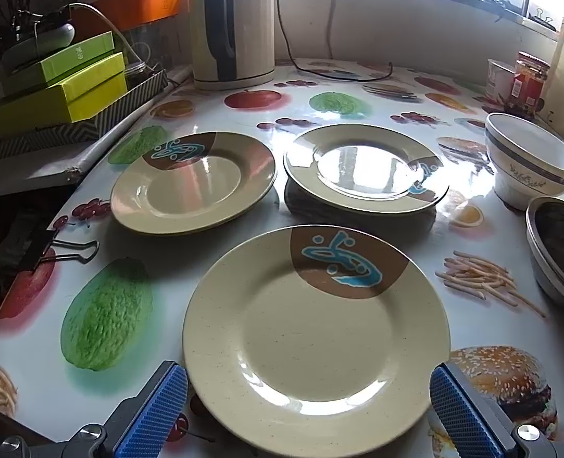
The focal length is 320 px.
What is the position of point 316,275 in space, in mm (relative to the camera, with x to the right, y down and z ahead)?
(22, 29, 201)

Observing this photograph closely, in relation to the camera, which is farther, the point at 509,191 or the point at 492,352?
the point at 509,191

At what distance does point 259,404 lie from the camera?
13.9 centimetres

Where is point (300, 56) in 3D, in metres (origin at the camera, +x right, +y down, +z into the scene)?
(0.035, -0.409, 0.678)

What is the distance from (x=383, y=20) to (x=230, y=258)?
2.241 feet

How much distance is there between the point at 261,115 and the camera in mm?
396

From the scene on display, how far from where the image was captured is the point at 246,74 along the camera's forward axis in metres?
0.48

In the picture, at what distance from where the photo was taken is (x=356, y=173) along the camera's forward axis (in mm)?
277

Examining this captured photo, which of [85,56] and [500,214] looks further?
[85,56]

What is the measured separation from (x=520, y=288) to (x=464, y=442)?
0.18 meters

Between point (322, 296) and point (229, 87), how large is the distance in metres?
0.42

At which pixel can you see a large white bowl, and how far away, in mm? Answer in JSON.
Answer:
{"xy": [535, 167], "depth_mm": 200}

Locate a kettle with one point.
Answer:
(233, 37)

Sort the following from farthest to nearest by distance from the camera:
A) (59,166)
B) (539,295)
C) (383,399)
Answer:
(59,166), (539,295), (383,399)

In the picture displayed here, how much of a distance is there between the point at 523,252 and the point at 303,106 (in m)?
0.32

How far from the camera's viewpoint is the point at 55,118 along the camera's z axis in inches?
15.17

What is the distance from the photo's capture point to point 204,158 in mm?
301

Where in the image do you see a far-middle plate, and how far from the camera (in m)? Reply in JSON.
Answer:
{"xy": [365, 170], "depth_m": 0.281}

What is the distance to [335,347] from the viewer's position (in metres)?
0.16

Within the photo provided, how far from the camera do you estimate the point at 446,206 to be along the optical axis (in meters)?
0.26
